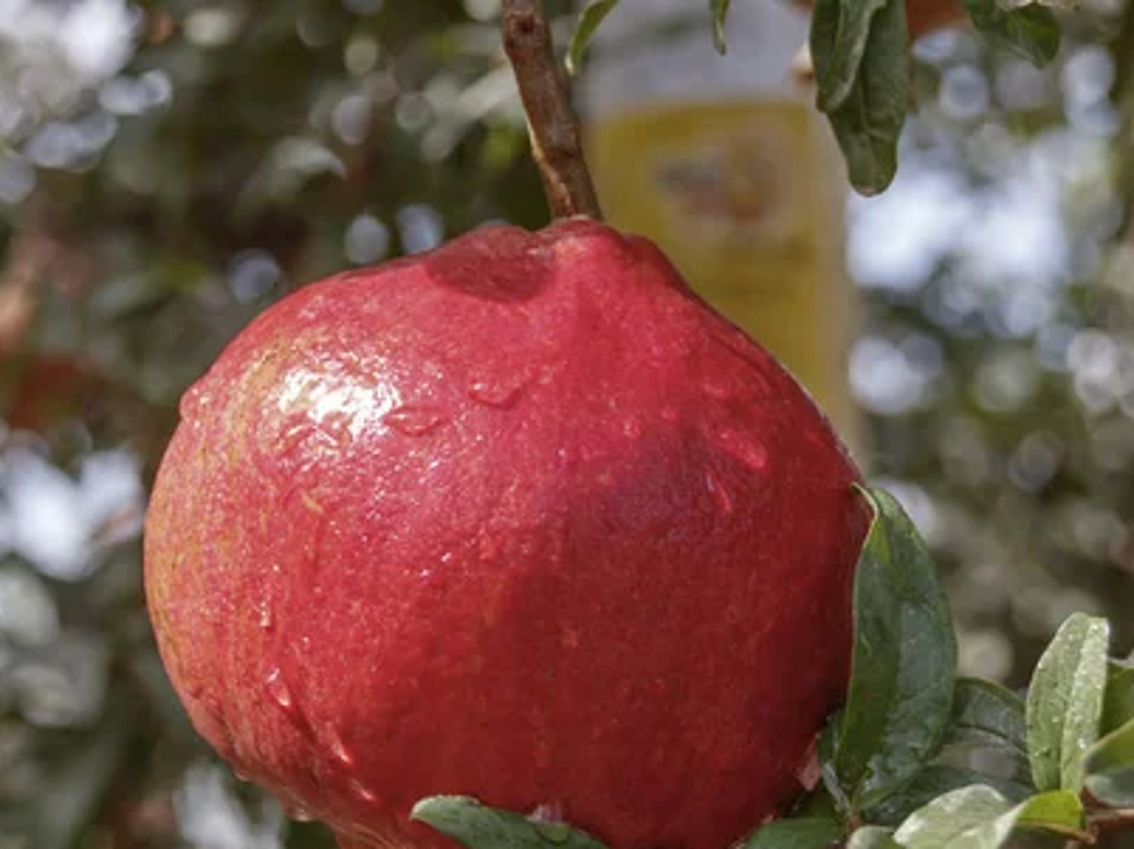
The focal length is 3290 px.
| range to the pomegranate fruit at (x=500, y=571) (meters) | 0.40 |
